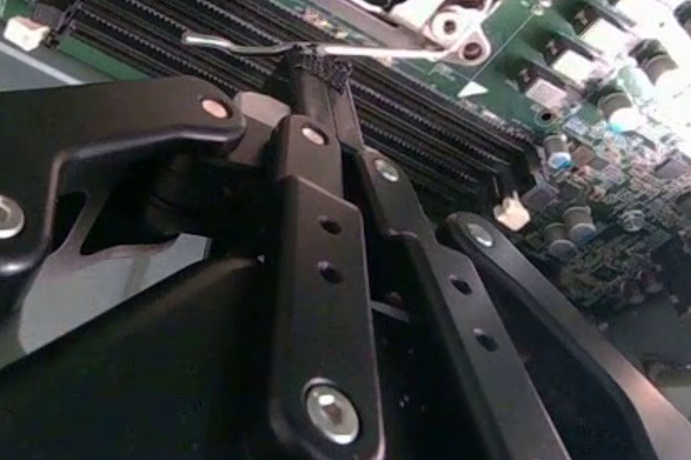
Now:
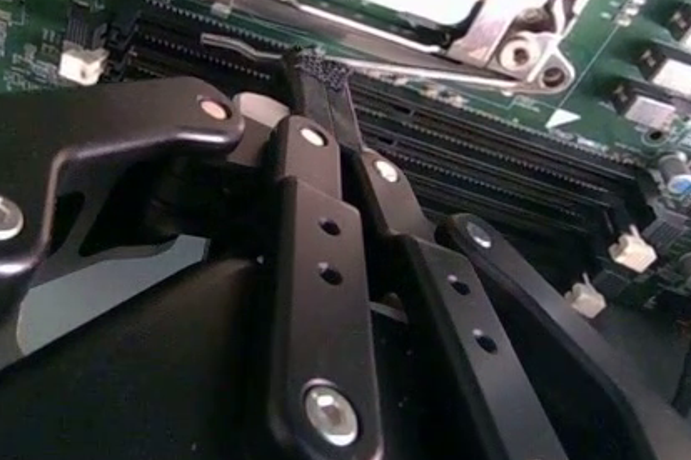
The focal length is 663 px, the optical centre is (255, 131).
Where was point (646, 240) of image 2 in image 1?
[524, 204]
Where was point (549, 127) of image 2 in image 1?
[461, 96]
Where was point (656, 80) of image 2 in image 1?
[555, 67]
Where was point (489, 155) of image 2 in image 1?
[406, 114]
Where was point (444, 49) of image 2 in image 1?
[385, 11]
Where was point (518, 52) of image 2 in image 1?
[448, 23]
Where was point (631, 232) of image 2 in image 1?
[513, 196]
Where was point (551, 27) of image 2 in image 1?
[479, 6]
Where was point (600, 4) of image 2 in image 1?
out of view
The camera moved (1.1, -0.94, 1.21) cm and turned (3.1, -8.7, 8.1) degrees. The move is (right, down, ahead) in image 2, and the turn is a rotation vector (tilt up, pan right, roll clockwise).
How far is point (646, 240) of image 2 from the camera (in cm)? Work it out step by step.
Match in image 1: (524, 204)
Lens distortion: small
Without the rotation = (524, 204) rotated by (-3.1, 8.7, -8.1) degrees = (663, 198)
Disparity in y = 198 - 240 = -42 px
Pixels from centre = 198 - 131 = 67 px
Depth = (focal length * move down - pixels from centre * move ahead) / disparity = (663 * (-0.94) - 67 * 1.21) / (-42) = (-623.22 - 81.07) / (-42) = -704.29 / (-42) = 16.8 cm
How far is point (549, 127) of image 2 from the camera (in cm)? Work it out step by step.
Match in image 1: (461, 96)
Lens distortion: small
Without the rotation = (461, 96) rotated by (-3.1, 8.7, -8.1) degrees = (572, 93)
Disparity in y = 93 - 127 = -34 px
Pixels from centre = 93 - 131 = -38 px
Depth = (focal length * move down - pixels from centre * move ahead) / disparity = (663 * (-0.94) - (-38) * 1.21) / (-34) = (-623.22 - (-45.98)) / (-34) = -577.24 / (-34) = 17.0 cm
